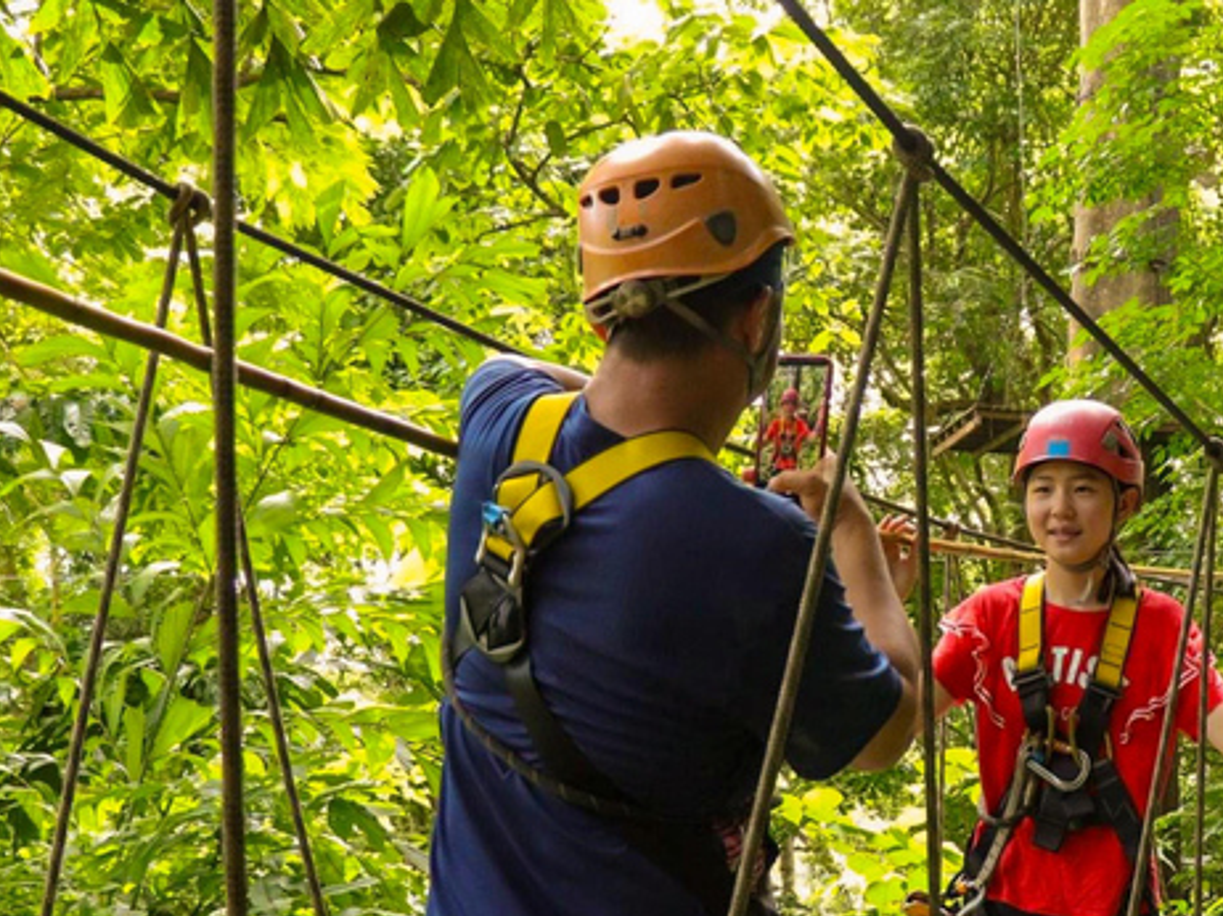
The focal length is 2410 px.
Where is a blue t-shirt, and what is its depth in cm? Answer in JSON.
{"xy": [663, 726], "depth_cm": 234.6}
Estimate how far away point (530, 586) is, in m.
2.375
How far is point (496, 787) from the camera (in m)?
2.433
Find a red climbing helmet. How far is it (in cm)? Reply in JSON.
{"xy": [1081, 440], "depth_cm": 361.6}
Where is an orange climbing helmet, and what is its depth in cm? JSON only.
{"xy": [671, 223], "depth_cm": 239.1}
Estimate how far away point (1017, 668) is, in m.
3.602
